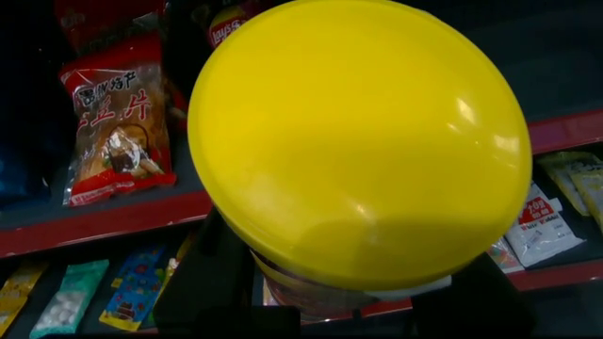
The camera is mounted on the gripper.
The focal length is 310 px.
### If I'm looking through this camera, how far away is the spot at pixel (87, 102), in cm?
46.1

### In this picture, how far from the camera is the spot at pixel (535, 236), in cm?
64.6

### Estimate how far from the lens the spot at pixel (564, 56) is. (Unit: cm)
45.2

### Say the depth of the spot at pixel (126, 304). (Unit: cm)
73.7

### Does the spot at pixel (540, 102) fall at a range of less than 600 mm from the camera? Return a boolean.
True

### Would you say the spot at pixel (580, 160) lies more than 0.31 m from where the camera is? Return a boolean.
True

